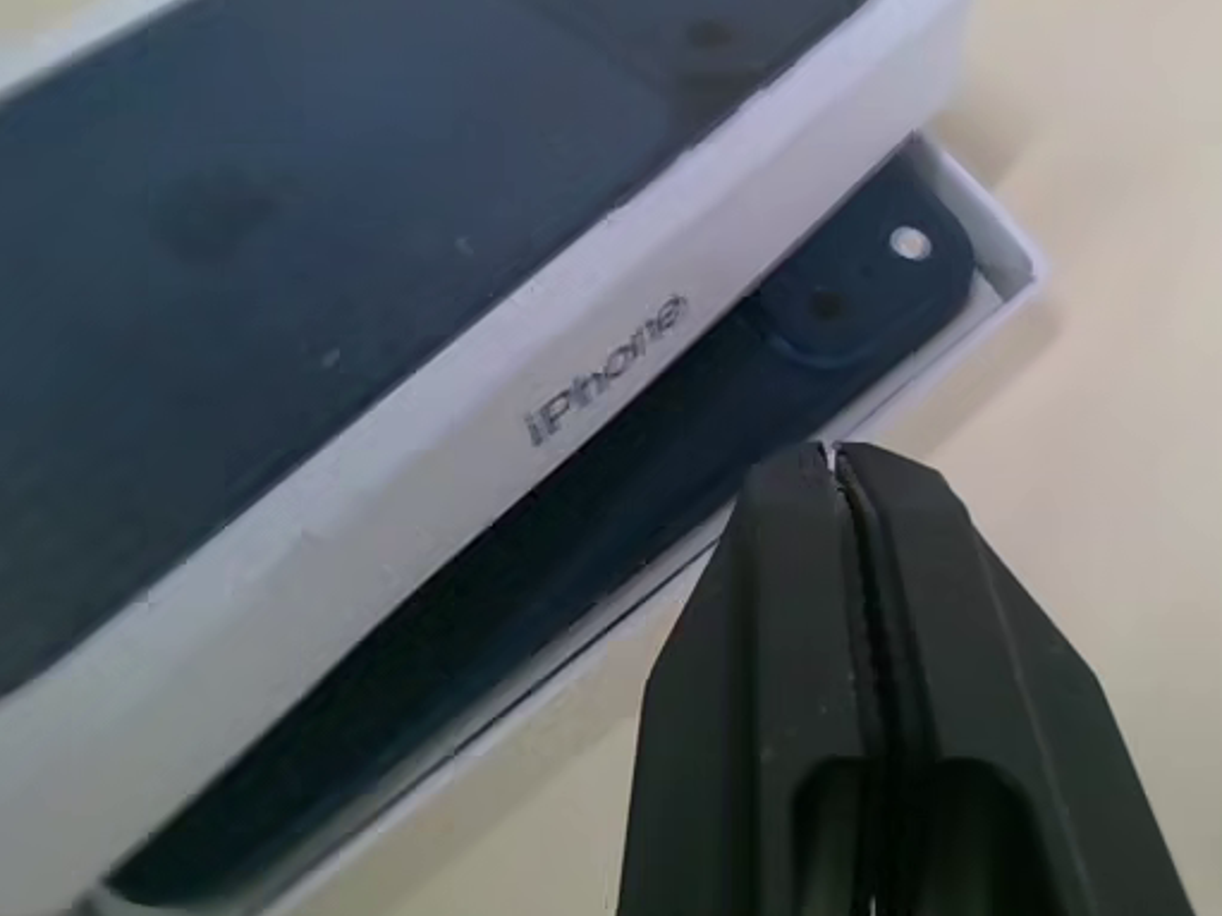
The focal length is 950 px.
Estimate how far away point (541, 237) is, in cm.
12.3
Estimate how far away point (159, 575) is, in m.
0.103
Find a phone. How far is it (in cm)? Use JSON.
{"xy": [881, 278], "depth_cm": 16.9}
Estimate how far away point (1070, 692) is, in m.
0.065
